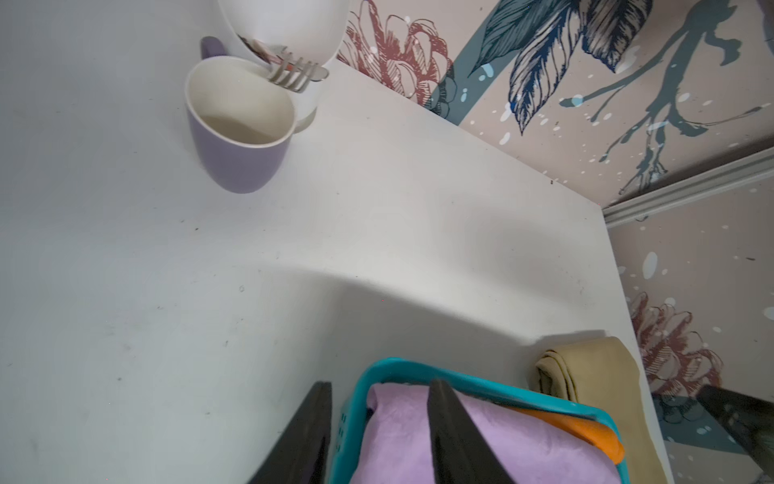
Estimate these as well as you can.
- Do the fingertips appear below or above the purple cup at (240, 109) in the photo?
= below
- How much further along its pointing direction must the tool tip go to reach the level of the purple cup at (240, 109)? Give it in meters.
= 0.224
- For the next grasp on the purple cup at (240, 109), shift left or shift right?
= left
